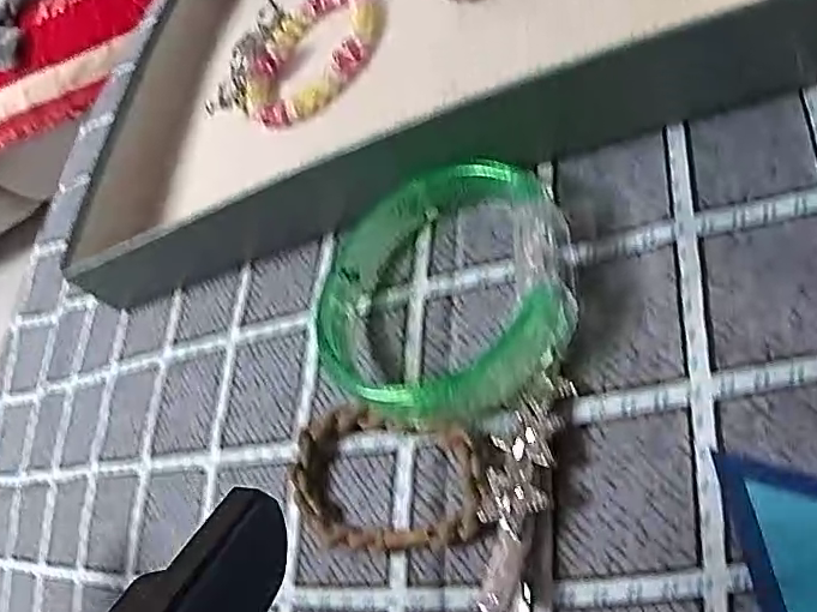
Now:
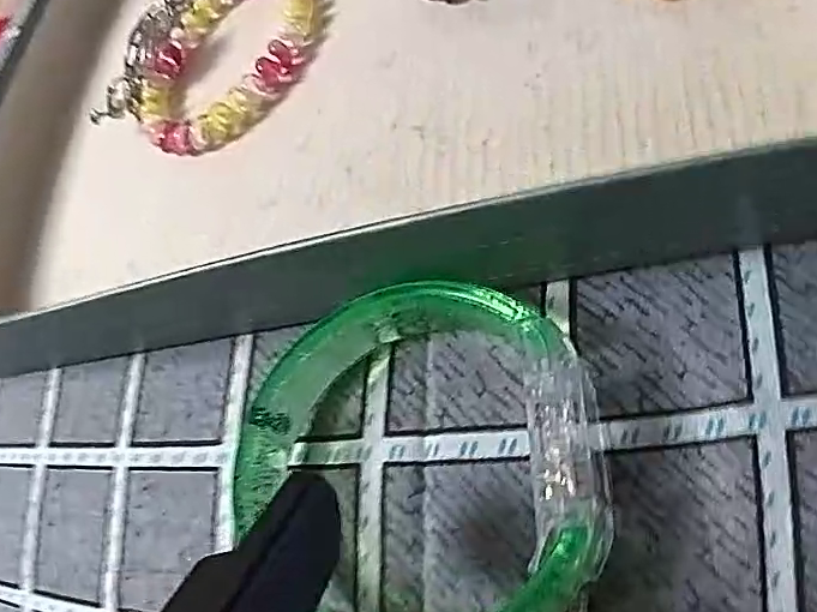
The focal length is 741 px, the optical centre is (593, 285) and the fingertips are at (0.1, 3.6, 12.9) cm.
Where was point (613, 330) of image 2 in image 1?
[581, 189]
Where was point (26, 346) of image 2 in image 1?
[159, 270]
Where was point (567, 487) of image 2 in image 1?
[536, 268]
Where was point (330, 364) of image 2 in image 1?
[389, 233]
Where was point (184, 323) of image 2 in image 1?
[283, 226]
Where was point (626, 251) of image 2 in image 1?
[588, 132]
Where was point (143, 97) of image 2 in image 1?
[247, 91]
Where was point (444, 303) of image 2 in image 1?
[465, 180]
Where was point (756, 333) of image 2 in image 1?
[677, 175]
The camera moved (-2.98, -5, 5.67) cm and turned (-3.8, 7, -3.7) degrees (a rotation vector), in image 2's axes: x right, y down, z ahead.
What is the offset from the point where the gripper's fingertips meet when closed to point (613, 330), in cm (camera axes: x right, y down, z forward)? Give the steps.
Same point in image 1: (581, 189)
Lens distortion: small
With the camera's turn undone = (581, 189) rotated by (3.8, -7, 3.7) degrees = (497, 134)
Disparity in y = 134 - 330 = -196 px
Pixels from centre = 134 - 285 = -151 px
Depth = (focal length * move down - pixels from centre * move ahead) / disparity = (741 * (-5) - (-151) * 5.67) / (-196) = (-3705 - (-856.17)) / (-196) = -2848.83 / (-196) = 14.5 cm
Right of the camera = (x - centre x) * depth / focal length = (613 - 593) * 14.5 / 741 = 0.4 cm
Down from the camera = (y - centre y) * depth / focal length = (330 - 285) * 14.5 / 741 = 0.9 cm
Offset = (right, down, depth) - fingertips = (0.4, 0.9, 14.5) - (0.1, 3.6, 12.9) = (0.3, -2.7, 1.6) cm
Between the fingers? no
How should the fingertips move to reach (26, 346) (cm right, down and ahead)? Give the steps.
Same point in image 1: (159, 270)
Lens distortion: too large to triangulate
Depth by eye: about 15.9 cm
Right of the camera: about -15.6 cm
Down from the camera: about 1.7 cm
Offset = (right, down, depth) - fingertips = (-15.6, 1.7, 15.9) - (0.1, 3.6, 12.9) = (-15.7, -1.9, 3.0) cm
Between the fingers? no
